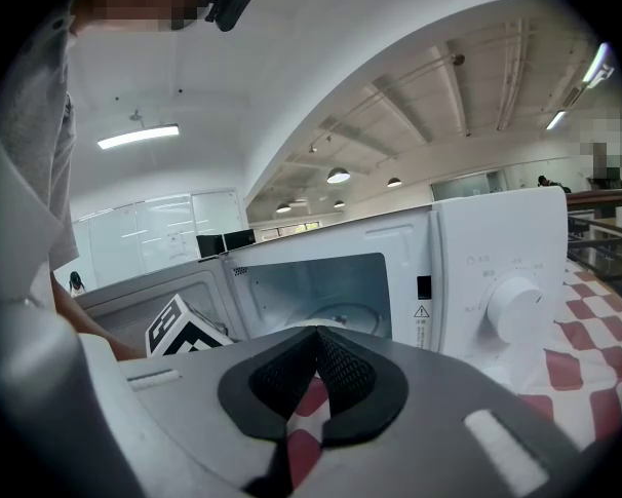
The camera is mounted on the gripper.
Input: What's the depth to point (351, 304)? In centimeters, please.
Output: About 40.3 cm from the camera.
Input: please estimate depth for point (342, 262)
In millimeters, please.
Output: Maybe 450 mm.
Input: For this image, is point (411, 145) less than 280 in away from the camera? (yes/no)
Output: yes
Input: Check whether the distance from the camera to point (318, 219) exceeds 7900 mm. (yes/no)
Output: no
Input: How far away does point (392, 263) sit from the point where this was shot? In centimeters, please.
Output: 12.0 cm from the camera.
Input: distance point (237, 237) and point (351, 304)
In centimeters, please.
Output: I'd say 163.9 cm.
